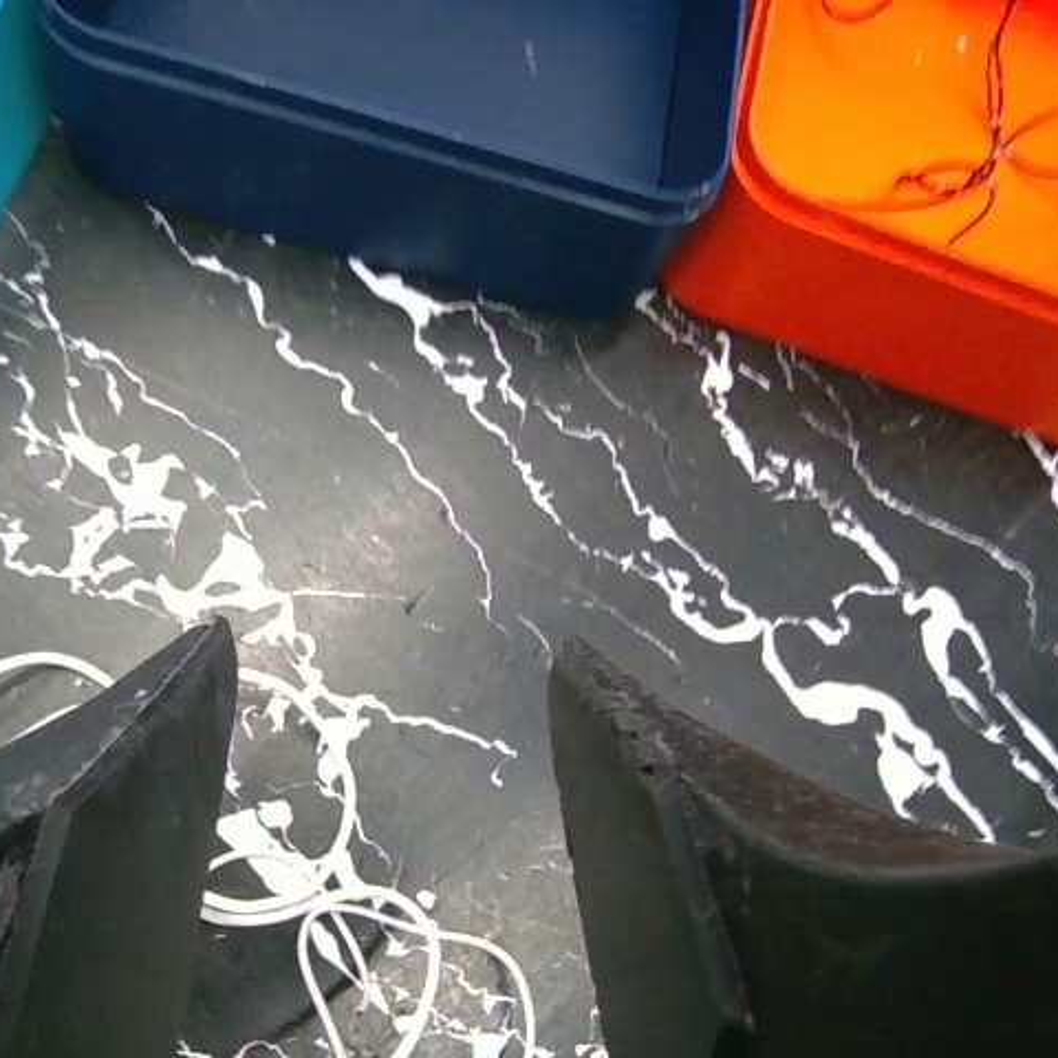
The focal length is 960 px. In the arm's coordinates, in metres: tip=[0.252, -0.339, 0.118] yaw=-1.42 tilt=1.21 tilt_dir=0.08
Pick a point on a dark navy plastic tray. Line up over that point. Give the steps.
Dark navy plastic tray: pixel (406, 120)
Going straight down, the gripper lands at: (317, 733)
Gap right in the image ≈ 0.012 m
Gap up in the image ≈ 0.143 m
Image right, in the arm's axes = (cos(yaw), sin(yaw)) = (cos(-1.42), sin(-1.42)) = (0.150, -0.989)
Image up, in the arm's axes = (-sin(yaw), cos(yaw)) = (0.989, 0.150)
Move = gap right * image right + gap up * image up = 0.012 * (0.150, -0.989) + 0.143 * (0.989, 0.150) = (0.143, 0.010) m
Goal = tip + move = (0.252, -0.339) + (0.143, 0.010) = (0.395, -0.329) m
Distance to move = sqrt(0.143^2 + 0.010^2) = 0.143 m
Lined up to begin with (within 0.02 m)? 0.143 >= 0.02, so no
